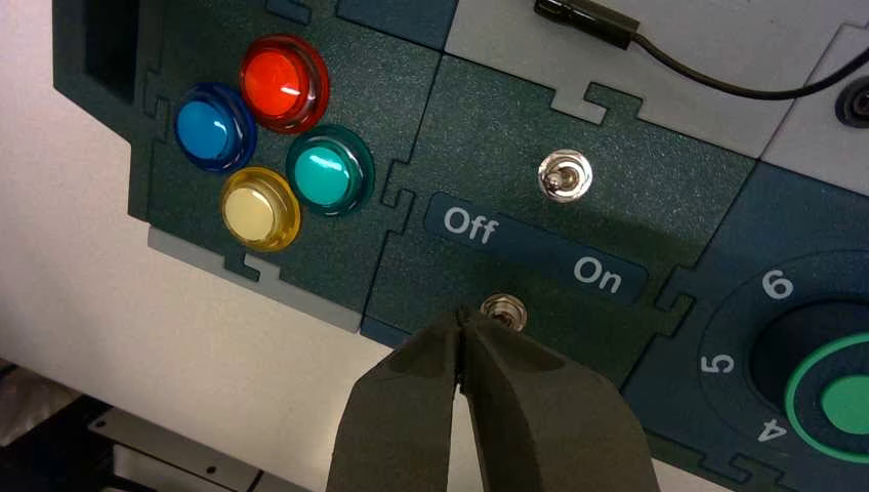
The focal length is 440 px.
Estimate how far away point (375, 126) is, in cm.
14.9
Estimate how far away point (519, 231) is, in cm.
14.9
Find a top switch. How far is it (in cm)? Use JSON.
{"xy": [564, 175], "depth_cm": 14.0}
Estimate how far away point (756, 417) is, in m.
0.15
